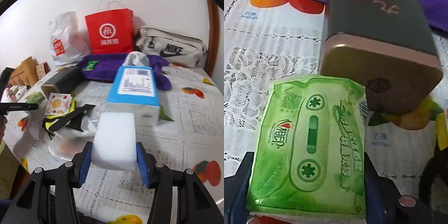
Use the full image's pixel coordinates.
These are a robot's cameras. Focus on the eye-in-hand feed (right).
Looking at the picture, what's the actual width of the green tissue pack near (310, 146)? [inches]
To fit around the green tissue pack near (310, 146), the fingers should spread 2.0 in.
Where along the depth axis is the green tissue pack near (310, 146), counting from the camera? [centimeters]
From the lens, the green tissue pack near (310, 146) is about 10.0 cm away.
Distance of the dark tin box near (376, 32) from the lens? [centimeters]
From where the picture was taken, the dark tin box near (376, 32) is about 13.1 cm away.
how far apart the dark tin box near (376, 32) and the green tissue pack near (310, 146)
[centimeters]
Straight-line distance, the dark tin box near (376, 32) to the green tissue pack near (310, 146): 8.1 cm.
